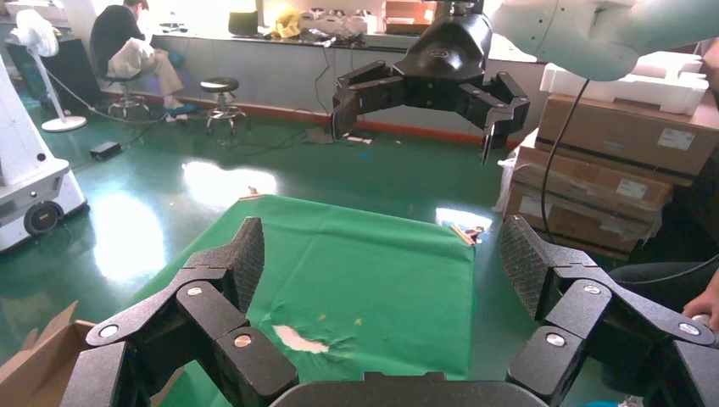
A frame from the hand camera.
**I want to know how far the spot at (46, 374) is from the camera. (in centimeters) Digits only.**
50.7

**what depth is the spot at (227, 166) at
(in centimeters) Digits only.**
262.6

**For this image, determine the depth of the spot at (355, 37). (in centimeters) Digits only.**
280.8

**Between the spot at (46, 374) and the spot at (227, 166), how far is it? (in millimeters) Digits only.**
2242

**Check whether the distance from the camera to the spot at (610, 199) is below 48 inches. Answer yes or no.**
no

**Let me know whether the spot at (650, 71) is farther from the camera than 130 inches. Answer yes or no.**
no

